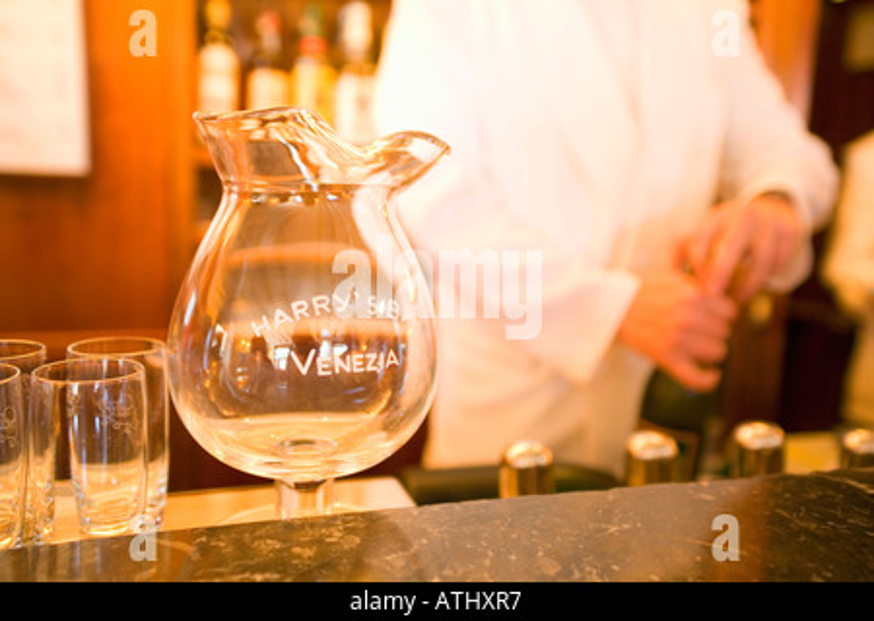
Operator: Give the true size of the glass pitcher at x=303, y=307 along its longest axis.
[1] 9.0 in [2] 4.3 in
Robot: 1
Operator: Determine the physical width of the bottle cap at x=525, y=470.
[1] 3.0 in [2] 1.5 in
Robot: 2
Operator: To pick up the glass pitcher at x=303, y=307, how wide is it across?
[1] 5.7 in [2] 10.7 in [3] 20.3 in
Robot: 1
Operator: Before I go further, how long is the glass rim at x=80, y=361?
[1] 5.3 in [2] 3.7 in [3] 2.6 in [4] 1.8 in
Robot: 3
Operator: Measure longest side of the tall tumbler glass at x=154, y=404.
[1] 2.4 in [2] 8.7 in [3] 16.7 in [4] 4.6 in
Robot: 4
Operator: How far from the camera would you say the glass pitcher at x=303, y=307 is?
[1] 27.8 in [2] 55.6 in
Robot: 1
Operator: distance from camera to the glass rim at x=80, y=361?
[1] 53.7 in [2] 29.0 in
Robot: 2
Operator: How far is the bottle cap at x=525, y=470 from me, looking through this camera?
[1] 32.7 in [2] 19.5 in
Robot: 1
